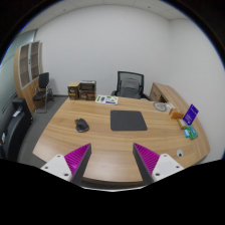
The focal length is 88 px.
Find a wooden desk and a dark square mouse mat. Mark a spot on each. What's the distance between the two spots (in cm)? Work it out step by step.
Wooden desk: at (100, 140), depth ~ 47.9 cm
Dark square mouse mat: at (128, 121), depth ~ 61.9 cm
Difference in the image plane ~ 20.3 cm
Depth difference = 61.9 - 47.9 = 14.0 cm
Distance = sqrt(difference in the image plane**2 + depth difference**2) = sqrt(20.3**2 + 14.0**2) = 24.7 cm
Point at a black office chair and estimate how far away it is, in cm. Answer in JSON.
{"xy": [129, 84], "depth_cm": 117.6}
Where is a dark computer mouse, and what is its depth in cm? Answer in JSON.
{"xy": [81, 125], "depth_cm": 52.0}
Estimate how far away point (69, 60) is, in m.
1.586
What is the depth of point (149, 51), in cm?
139.6
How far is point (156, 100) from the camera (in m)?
1.335
